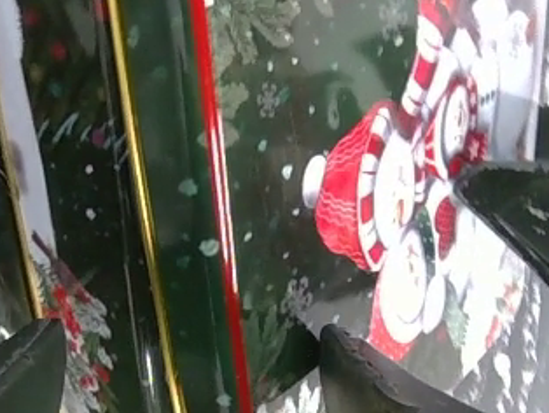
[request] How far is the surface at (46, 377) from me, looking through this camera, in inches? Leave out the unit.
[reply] 4.9
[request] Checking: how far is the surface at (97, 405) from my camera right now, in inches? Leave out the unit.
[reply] 6.2
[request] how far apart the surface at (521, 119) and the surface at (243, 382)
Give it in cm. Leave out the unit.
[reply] 14.7
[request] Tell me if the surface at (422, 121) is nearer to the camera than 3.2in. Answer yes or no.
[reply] No.
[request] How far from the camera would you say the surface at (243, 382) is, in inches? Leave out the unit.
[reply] 5.1
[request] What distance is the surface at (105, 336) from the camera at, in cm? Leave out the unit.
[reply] 14.5
